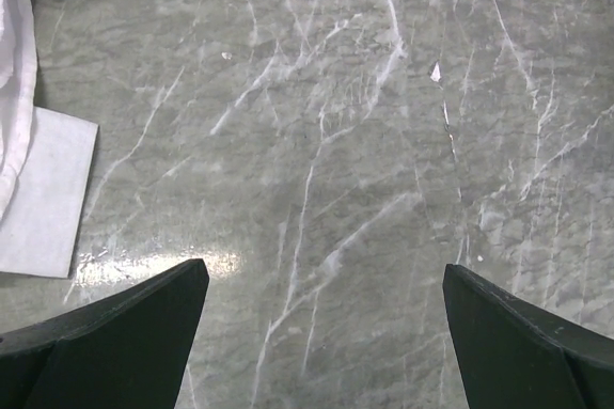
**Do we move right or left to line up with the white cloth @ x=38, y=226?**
left

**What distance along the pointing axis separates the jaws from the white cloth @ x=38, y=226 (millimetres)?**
79 mm

